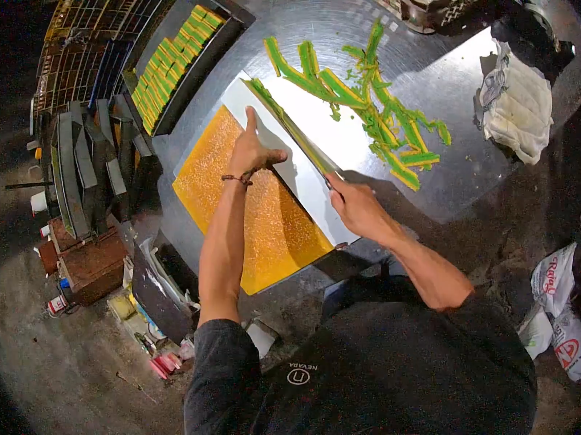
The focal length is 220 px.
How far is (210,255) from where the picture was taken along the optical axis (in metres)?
0.326

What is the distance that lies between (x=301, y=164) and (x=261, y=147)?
87 millimetres

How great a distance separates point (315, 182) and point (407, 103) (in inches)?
9.56

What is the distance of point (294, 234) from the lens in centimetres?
50.7

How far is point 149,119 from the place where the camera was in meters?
0.539

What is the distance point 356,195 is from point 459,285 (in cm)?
22.2

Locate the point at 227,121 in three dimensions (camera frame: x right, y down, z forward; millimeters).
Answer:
(-154, -231, 490)

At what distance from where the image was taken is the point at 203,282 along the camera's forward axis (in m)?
0.316

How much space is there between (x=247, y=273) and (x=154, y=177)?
0.519 meters

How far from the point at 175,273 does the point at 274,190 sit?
0.685 metres

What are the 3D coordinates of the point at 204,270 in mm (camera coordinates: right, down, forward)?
(-133, 82, 321)

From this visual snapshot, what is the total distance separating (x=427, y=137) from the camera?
345 mm

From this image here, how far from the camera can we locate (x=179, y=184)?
0.626 m

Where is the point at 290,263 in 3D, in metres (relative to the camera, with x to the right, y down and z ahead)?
(-0.001, 0.113, 0.540)

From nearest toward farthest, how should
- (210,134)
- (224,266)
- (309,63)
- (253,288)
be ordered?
1. (224,266)
2. (309,63)
3. (210,134)
4. (253,288)

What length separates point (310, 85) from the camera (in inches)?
15.88

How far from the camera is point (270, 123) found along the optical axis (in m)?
0.428

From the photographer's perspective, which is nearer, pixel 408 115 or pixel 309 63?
pixel 408 115

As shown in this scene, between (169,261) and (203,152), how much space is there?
0.564 m

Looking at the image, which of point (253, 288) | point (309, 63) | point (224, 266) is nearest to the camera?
point (224, 266)

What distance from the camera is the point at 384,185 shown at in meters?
0.418

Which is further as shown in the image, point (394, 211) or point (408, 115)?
point (394, 211)
